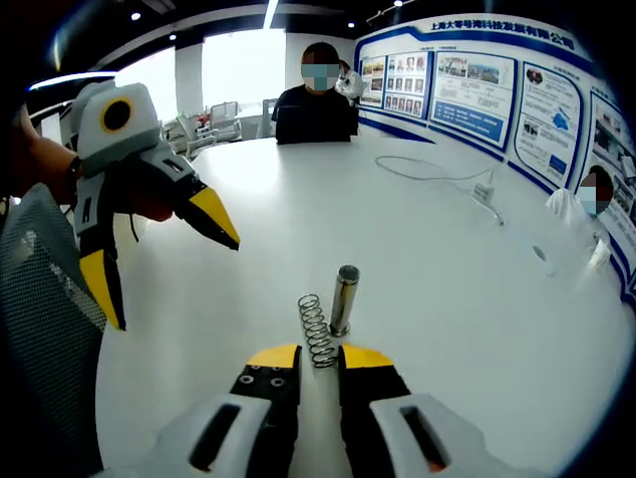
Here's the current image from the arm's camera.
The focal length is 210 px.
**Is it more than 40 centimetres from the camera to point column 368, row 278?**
no

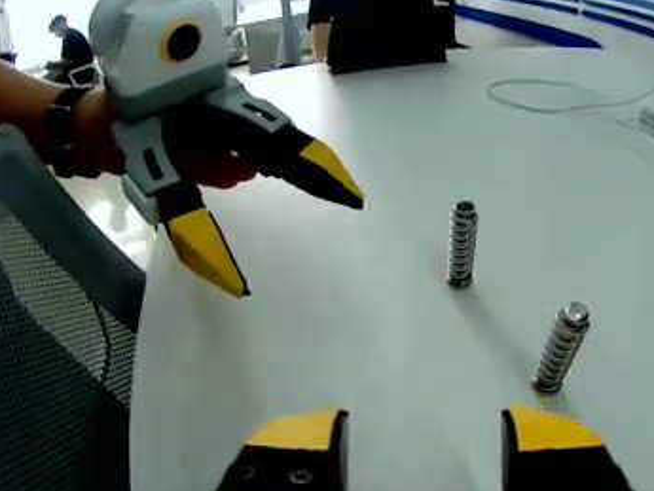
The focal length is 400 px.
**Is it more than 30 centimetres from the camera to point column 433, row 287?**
no

